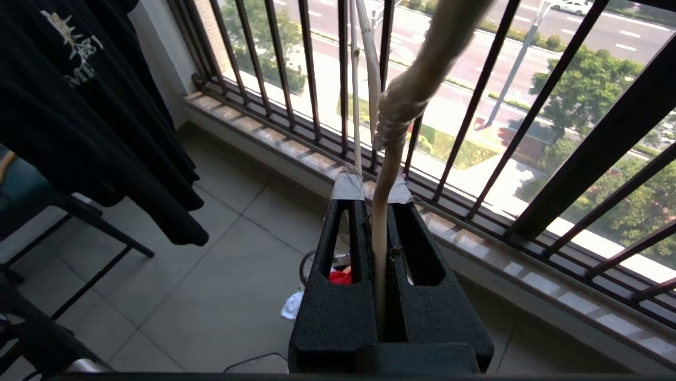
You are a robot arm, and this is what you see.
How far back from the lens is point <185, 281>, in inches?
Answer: 55.5 in
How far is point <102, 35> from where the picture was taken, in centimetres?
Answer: 63.6 cm
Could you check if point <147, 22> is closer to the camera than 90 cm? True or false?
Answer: false
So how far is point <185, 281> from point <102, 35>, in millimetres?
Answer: 1034 mm
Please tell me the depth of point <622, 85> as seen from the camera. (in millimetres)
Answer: 635 mm
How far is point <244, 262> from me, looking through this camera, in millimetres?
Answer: 1431 mm
